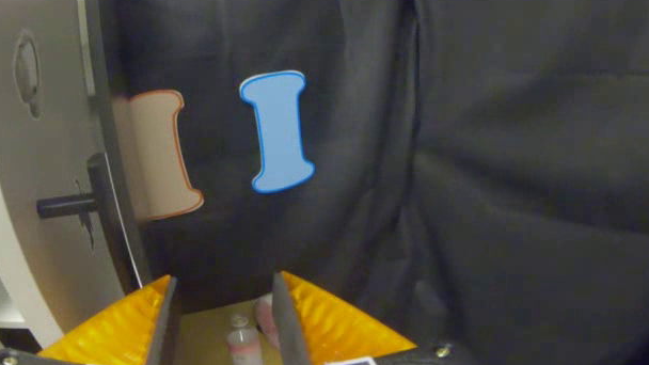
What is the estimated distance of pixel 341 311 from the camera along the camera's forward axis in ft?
0.40

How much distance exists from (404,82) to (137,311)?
622 millimetres

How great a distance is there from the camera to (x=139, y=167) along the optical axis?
453mm

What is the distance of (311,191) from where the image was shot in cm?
60.2

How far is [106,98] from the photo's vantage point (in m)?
0.20

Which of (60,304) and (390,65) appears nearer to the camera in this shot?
(60,304)

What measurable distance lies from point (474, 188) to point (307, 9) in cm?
45.6

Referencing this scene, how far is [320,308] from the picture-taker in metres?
0.12

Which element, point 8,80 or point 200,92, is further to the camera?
point 200,92

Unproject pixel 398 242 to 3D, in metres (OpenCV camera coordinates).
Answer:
(0.166, 0.148, 0.725)

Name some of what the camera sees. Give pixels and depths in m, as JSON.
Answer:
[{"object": "black cloth wall", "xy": [493, 118], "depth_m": 0.519}, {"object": "small bottle", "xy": [242, 348], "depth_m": 0.416}]

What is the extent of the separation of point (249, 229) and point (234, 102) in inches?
9.67

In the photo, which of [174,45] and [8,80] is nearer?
[8,80]

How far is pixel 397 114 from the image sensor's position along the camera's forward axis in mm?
631

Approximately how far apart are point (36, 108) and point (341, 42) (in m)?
0.55

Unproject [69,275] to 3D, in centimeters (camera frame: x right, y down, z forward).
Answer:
(-9.7, 4.8, 10.6)

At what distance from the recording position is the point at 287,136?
1.825ft

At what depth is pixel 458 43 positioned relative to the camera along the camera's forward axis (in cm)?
54.3
